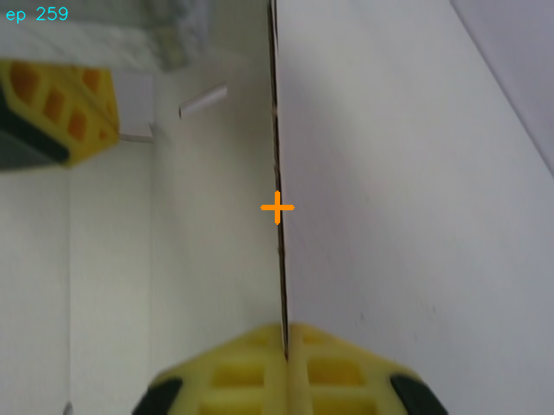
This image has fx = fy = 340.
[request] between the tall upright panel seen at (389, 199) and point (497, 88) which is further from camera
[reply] Point (497, 88)
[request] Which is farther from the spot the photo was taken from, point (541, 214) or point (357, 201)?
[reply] Point (541, 214)
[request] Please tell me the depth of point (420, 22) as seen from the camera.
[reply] About 36.6 cm
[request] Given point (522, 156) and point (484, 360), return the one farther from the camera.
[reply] Point (522, 156)
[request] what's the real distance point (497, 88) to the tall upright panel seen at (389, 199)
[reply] About 23.3 cm
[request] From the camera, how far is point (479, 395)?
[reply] About 28.1 cm
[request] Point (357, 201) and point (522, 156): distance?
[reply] About 24.5 cm
